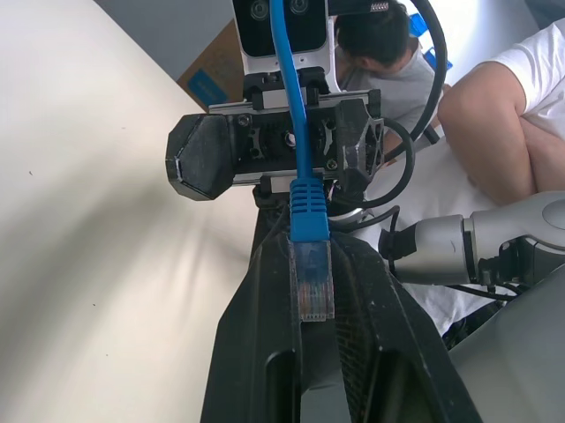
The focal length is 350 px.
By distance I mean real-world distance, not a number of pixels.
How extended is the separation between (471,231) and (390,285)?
26.1 centimetres

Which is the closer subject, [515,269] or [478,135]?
[515,269]

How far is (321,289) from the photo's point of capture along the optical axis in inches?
3.41

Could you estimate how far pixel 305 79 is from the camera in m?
0.159

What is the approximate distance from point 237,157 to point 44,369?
0.188m

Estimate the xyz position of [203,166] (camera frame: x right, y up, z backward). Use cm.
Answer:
(-3.0, 1.8, -13.2)

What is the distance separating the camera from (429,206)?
745mm

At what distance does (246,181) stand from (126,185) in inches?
10.58

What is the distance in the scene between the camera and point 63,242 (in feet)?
0.919

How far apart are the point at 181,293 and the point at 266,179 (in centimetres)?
23.1

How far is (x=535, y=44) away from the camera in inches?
27.13

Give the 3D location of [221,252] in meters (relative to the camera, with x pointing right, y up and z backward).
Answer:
(-0.079, -0.052, -0.447)

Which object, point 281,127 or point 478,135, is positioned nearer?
point 281,127

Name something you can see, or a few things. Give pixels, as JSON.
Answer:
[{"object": "blue cable", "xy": [304, 220]}]

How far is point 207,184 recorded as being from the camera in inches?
5.33

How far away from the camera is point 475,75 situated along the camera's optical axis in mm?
684

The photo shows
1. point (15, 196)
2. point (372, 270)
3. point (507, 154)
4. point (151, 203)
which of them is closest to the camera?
point (372, 270)

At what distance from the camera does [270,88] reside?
156 mm
